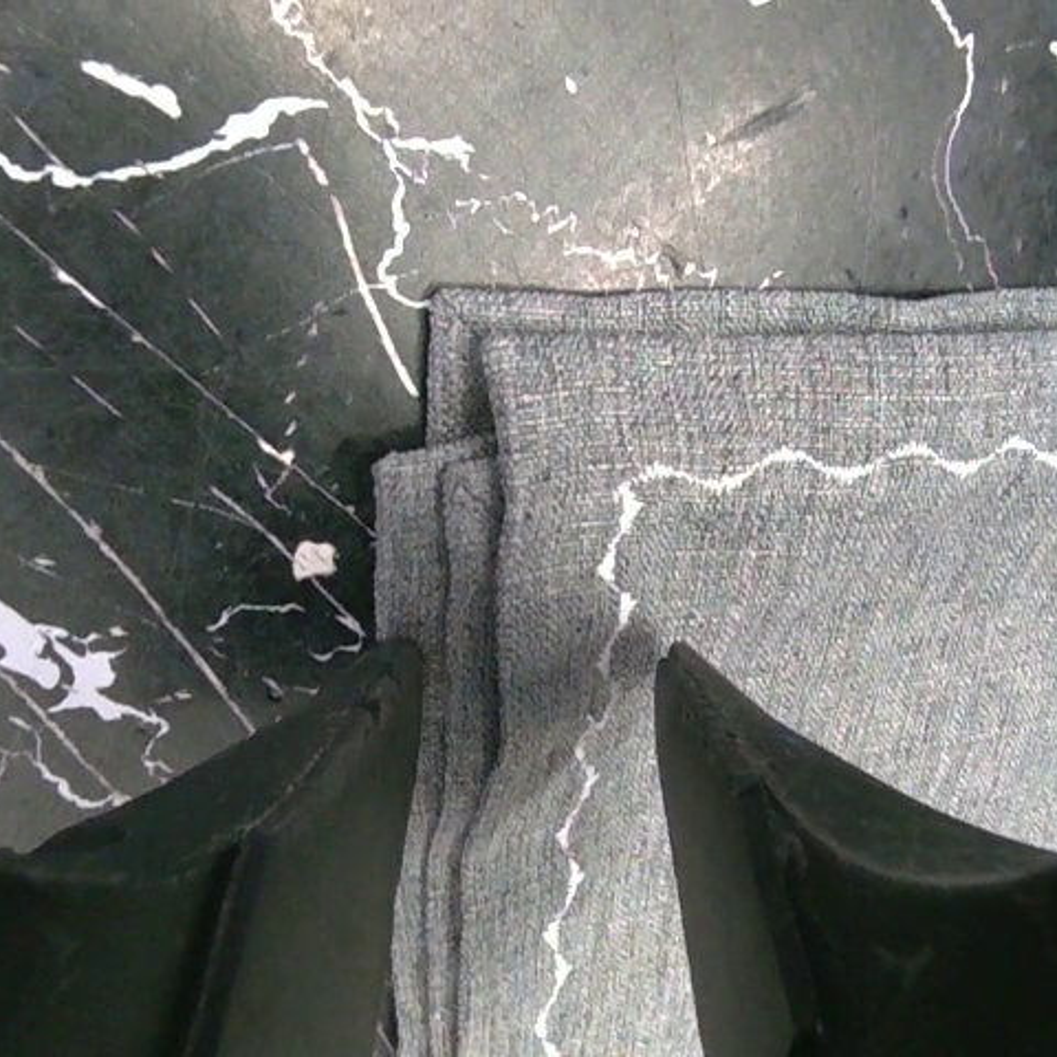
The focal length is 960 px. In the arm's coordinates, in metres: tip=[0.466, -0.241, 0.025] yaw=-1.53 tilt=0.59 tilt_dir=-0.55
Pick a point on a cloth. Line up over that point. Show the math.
Cloth: at (1000, 516)
Spot straight below the gripper: (531, 651)
Error right in the picture ≈ 0.089 m
Error up in the picture ≈ 0.012 m
Picture right, in the arm's axes = (cos(yaw), sin(yaw)) = (cos(-1.53), sin(-1.53)) = (0.041, -0.999)
Picture up, in the arm's axes = (-sin(yaw), cos(yaw)) = (0.999, 0.041)
Move = error right × picture right + error up × picture up = 0.089 × (0.041, -0.999) + 0.012 × (0.999, 0.041) = (0.016, -0.088) m
Goal = tip + move = (0.466, -0.241) + (0.016, -0.088) = (0.482, -0.329) m
Distance to move = √(0.016² + (-0.088)²) = 0.089 m
Lined up before the move (within 0.02 m)? 0.089 ≥ 0.02, so no
